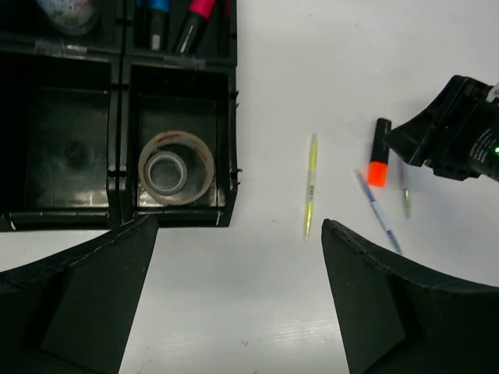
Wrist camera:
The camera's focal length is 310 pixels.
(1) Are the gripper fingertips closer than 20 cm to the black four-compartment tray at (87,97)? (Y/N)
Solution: N
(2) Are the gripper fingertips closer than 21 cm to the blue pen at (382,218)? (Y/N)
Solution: N
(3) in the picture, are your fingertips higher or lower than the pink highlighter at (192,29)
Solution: lower
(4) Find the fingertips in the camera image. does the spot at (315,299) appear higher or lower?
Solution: lower
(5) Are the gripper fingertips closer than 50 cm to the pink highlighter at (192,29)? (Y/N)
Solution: Y
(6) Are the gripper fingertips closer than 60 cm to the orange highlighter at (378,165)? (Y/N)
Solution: Y
